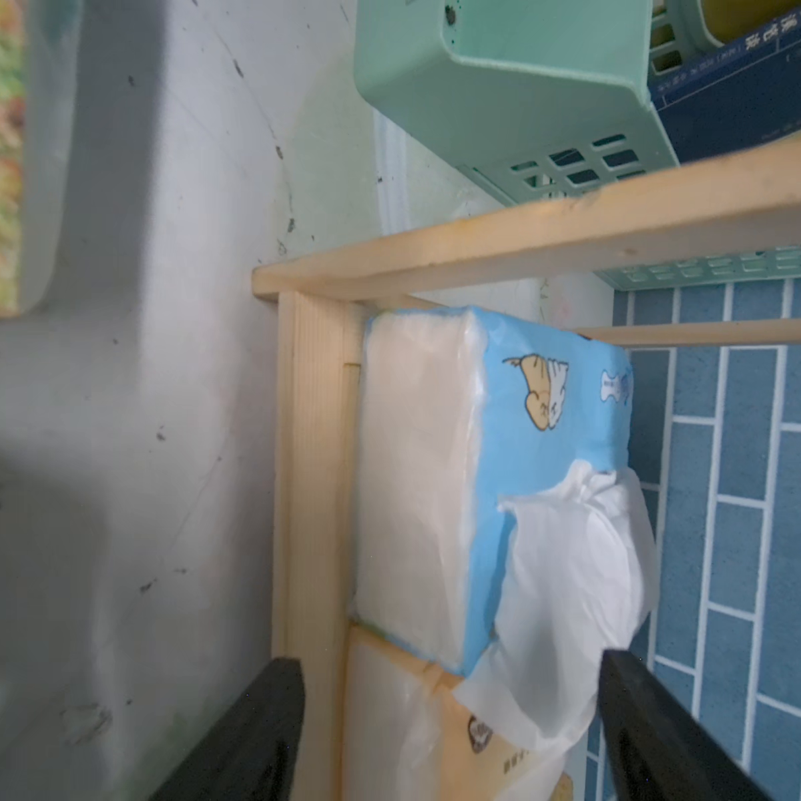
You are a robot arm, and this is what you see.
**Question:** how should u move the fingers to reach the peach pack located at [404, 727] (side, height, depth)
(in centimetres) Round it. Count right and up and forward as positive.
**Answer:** [-1, -5, 2]

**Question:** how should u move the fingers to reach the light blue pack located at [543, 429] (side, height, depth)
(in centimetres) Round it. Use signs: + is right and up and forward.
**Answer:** [3, 2, 7]

